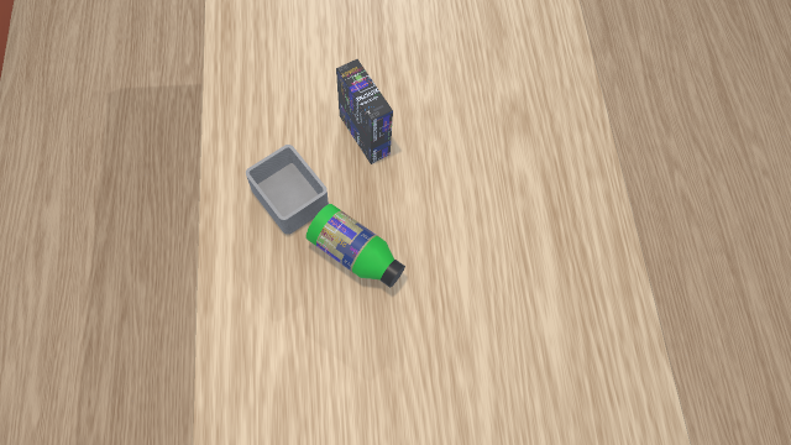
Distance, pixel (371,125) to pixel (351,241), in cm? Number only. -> 13.3
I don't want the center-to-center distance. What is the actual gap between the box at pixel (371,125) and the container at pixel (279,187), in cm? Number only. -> 7.3
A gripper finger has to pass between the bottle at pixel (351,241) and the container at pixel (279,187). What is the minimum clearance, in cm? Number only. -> 1.1
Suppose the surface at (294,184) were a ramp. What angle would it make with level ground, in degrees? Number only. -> 0
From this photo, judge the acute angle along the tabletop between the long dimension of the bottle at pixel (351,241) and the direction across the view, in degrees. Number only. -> 36
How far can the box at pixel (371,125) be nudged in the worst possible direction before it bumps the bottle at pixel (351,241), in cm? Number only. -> 8.2
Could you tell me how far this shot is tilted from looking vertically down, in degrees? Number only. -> 23
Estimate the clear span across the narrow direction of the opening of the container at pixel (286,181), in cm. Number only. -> 5.7
